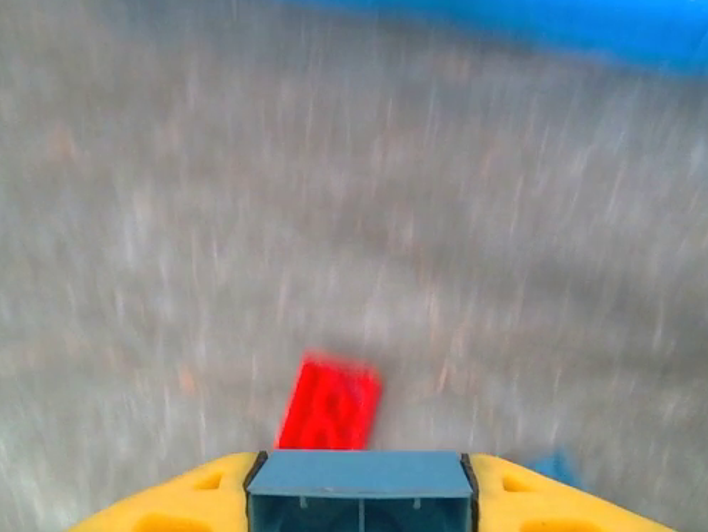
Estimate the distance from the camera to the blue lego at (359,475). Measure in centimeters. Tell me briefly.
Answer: That's 7.7cm.
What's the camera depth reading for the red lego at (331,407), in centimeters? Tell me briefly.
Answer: Maybe 22.4cm.
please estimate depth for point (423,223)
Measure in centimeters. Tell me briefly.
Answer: The depth is 26.6cm.
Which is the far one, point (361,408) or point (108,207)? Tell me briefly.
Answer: point (108,207)
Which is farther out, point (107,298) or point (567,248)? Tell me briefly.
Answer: Point (107,298) sits farther back.
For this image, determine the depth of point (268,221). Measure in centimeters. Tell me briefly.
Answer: It's about 28.8cm away.
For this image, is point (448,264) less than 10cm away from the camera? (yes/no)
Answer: no
